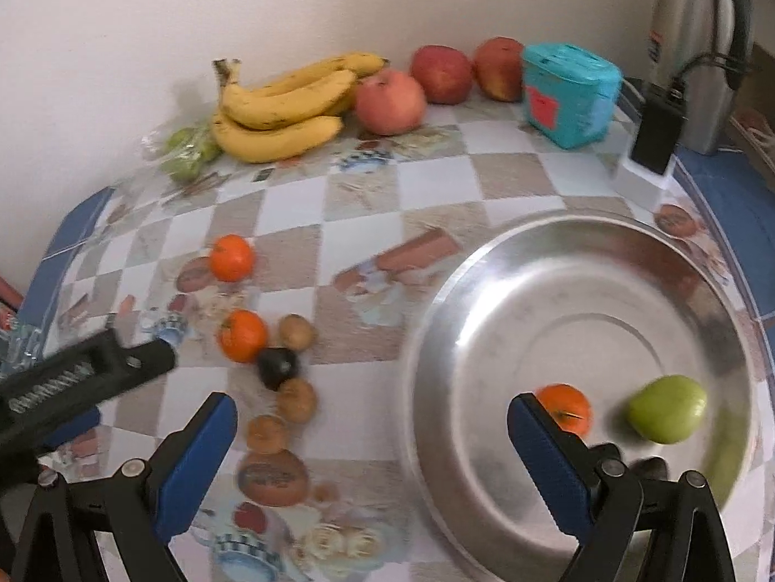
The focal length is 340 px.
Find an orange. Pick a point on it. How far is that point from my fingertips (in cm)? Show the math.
Where the fingertips would meet: at (372, 395), depth: about 12.9 cm
Orange: at (230, 261), depth: about 24.9 cm
Ahead = object depth - fingertip depth = 24.9 - 12.9 = 12.0 cm
Right of the fingertips: about -10.9 cm
Down from the fingertips: about -6.7 cm
Distance = sqrt(ahead^2 + right^2 + down^2) = sqrt(12.0^2 + (-10.9)^2 + (-6.7)^2) = 17.5 cm
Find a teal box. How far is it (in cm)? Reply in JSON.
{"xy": [573, 87], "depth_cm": 20.2}
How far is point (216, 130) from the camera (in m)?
0.340
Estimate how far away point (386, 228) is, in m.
0.257
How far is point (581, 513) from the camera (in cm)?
5.6
